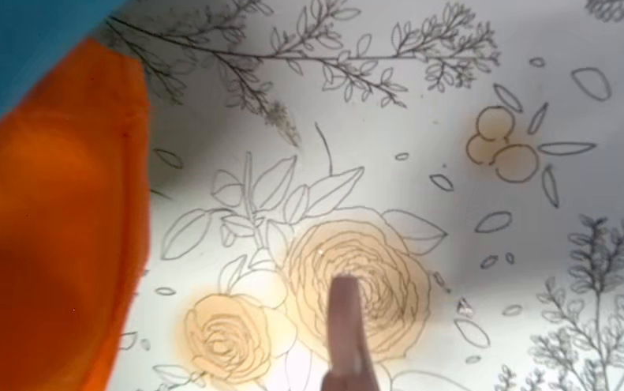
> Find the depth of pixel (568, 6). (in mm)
104 millimetres.
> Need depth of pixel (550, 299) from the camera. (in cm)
12.5 centimetres.
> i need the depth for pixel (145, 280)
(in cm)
15.9 centimetres.
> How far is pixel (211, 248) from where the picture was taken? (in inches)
5.9 inches.
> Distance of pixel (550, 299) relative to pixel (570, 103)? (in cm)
4.4 centimetres.
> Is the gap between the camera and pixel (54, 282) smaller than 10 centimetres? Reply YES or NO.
YES.
